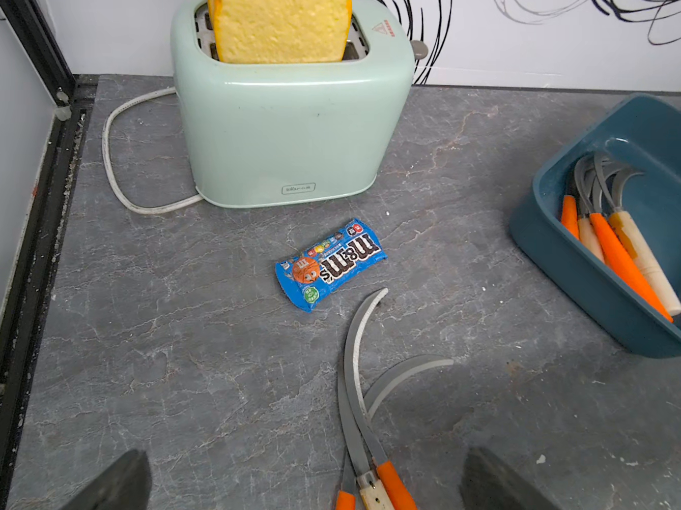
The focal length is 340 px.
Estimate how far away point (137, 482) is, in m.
0.089
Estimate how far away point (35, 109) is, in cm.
45.7
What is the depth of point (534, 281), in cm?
42.0
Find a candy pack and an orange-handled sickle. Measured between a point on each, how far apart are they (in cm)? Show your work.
Candy pack: at (347, 253), depth ~ 38.6 cm
Orange-handled sickle: at (619, 259), depth ~ 39.8 cm
Gap in the image plane ~ 31.9 cm
Depth gap = 39.8 - 38.6 = 1.2 cm
Straight-line distance = sqrt(gap in the image plane**2 + depth gap**2) = sqrt(31.9**2 + 1.2**2) = 31.9 cm
